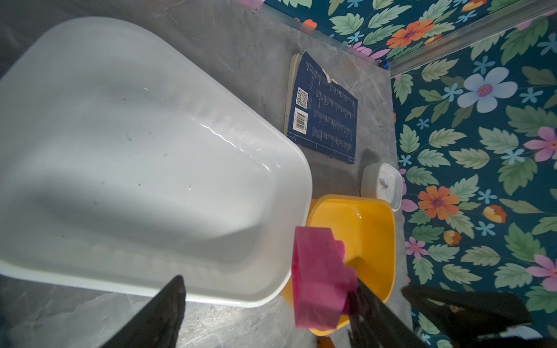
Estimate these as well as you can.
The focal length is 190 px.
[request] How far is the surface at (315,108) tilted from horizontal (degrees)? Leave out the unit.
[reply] 6
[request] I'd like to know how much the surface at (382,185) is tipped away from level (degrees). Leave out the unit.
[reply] 8
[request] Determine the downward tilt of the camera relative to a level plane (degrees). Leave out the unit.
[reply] 52
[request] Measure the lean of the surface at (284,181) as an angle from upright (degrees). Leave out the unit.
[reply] 4
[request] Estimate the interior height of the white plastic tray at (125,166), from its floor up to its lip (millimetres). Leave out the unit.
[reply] 62
